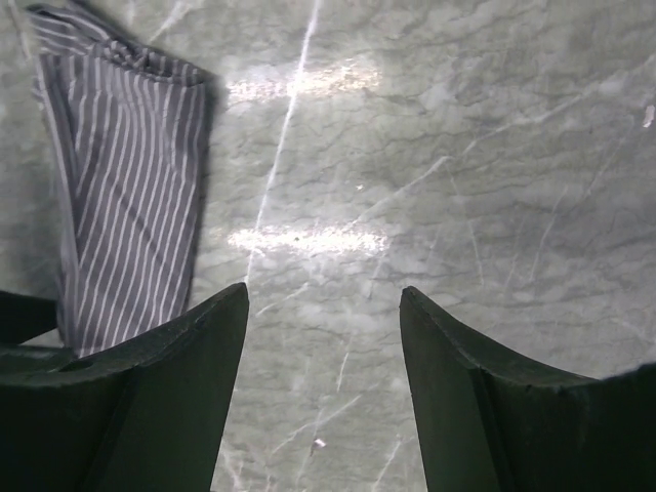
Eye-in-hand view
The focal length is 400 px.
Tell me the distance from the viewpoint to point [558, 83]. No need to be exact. approximately 0.17 meters
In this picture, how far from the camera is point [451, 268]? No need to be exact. approximately 0.21 meters
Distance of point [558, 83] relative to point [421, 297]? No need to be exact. approximately 0.12 meters
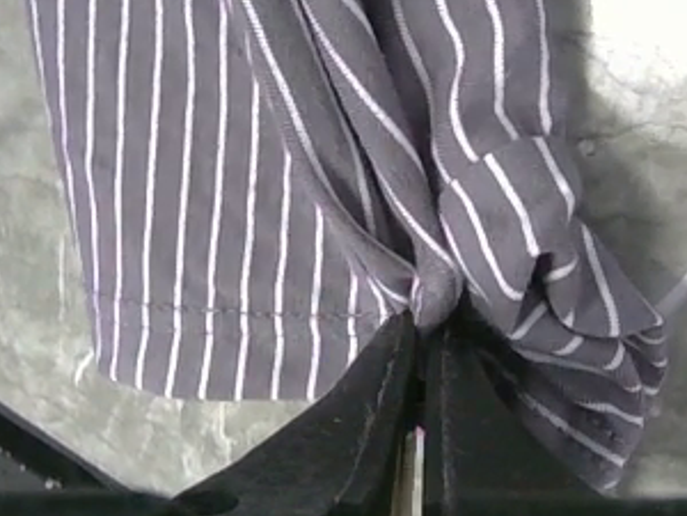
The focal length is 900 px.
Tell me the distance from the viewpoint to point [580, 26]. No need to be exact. approximately 0.12 meters
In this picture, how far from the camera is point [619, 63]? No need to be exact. approximately 0.12 meters
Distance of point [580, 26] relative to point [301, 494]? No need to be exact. approximately 0.08 meters
